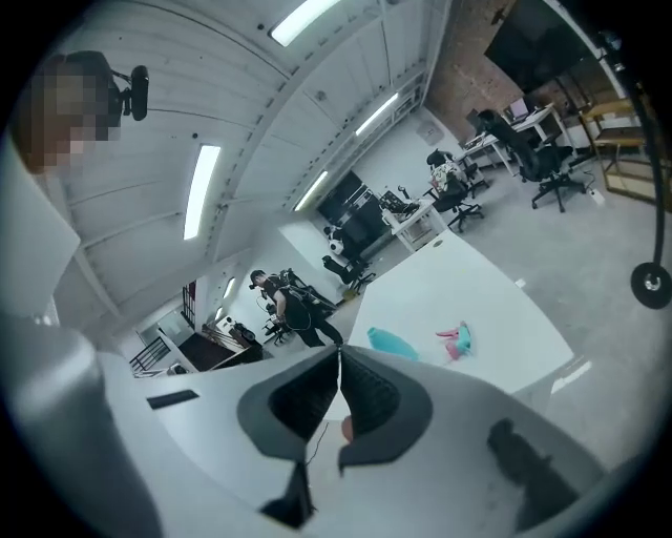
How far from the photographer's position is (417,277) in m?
0.660

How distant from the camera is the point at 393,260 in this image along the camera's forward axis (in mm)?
3628

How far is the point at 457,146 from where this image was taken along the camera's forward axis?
333.2 cm

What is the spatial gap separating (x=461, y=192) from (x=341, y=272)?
8.979 ft

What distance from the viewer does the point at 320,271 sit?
148.40 inches

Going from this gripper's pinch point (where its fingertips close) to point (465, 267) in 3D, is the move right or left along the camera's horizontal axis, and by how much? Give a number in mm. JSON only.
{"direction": "right", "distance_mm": 428}

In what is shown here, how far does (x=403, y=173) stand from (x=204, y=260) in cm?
577.7

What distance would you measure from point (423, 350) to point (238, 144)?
2594mm

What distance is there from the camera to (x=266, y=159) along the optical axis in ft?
6.969

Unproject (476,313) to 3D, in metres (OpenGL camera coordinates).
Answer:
(0.328, -0.106, -0.305)

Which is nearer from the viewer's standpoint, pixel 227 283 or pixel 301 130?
pixel 301 130

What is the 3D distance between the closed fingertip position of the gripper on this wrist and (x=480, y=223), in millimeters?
2762

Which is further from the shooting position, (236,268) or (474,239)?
(236,268)

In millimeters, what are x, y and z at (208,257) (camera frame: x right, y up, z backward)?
(-2810, 248, -2800)

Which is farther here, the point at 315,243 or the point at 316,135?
the point at 315,243

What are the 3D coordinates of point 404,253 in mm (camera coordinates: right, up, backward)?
(1439, 353, -3378)

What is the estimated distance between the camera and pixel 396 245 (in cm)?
440.6

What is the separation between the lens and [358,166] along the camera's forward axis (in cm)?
456.5

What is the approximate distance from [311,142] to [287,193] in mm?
1432

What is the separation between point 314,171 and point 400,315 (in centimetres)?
395.3

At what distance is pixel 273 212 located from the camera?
3.764 m

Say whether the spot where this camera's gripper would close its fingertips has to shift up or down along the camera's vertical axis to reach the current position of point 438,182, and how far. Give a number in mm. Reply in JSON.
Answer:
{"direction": "up", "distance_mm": 1370}

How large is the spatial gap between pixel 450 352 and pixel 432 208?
5.873 feet

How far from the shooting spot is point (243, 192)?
235.9 centimetres

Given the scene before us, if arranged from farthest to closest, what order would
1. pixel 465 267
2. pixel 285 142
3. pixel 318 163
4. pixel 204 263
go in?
pixel 318 163, pixel 204 263, pixel 285 142, pixel 465 267

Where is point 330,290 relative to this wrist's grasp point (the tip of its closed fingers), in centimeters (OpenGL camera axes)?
(-23.9, -46.3, -375.1)

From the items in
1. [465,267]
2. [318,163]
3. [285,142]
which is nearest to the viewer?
[465,267]
